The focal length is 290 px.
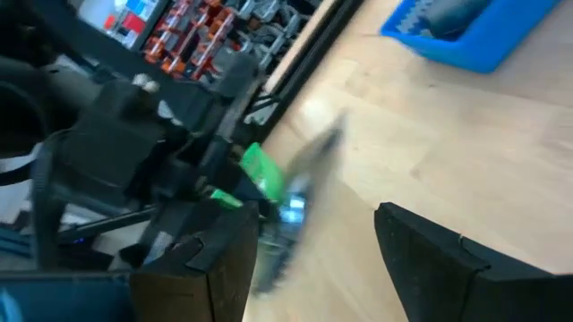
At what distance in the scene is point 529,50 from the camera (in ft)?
0.753

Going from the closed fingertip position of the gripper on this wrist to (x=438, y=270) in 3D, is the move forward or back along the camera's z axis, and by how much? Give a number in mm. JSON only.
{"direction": "back", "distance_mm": 40}

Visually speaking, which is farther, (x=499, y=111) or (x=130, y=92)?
(x=499, y=111)

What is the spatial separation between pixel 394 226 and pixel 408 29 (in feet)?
0.925

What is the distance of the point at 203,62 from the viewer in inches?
79.73

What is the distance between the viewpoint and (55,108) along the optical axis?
0.561 feet

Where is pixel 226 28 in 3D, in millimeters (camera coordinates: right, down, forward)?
(-413, -917, 1955)

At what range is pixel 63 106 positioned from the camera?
17.5cm

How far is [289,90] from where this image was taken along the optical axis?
52.4 cm

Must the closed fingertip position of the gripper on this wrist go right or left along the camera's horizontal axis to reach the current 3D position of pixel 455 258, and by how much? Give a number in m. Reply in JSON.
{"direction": "right", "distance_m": 0.026}

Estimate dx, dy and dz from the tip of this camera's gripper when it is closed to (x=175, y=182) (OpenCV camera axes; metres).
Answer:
(-0.079, -0.007, 0.066)

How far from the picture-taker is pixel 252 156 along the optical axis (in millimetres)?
430

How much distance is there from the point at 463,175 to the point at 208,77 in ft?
6.864

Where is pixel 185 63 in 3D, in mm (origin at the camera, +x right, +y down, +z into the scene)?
(-720, -703, 2038)

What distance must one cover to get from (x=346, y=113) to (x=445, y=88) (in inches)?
5.14

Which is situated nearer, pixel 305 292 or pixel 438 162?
pixel 438 162

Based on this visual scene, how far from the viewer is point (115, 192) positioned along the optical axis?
141mm

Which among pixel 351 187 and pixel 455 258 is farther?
pixel 351 187

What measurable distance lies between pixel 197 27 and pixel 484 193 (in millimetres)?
2104

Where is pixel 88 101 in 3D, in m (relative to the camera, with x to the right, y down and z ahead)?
(-0.124, -0.039, 0.178)

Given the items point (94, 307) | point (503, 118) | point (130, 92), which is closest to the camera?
point (94, 307)

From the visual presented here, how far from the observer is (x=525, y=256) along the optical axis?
172 millimetres

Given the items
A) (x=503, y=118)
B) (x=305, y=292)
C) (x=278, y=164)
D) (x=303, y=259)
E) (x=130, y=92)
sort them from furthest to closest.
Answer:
1. (x=278, y=164)
2. (x=303, y=259)
3. (x=305, y=292)
4. (x=503, y=118)
5. (x=130, y=92)

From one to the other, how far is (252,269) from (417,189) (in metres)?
0.199

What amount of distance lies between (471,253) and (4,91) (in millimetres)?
207

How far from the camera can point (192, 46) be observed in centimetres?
198.7

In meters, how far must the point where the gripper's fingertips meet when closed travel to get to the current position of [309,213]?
0.242
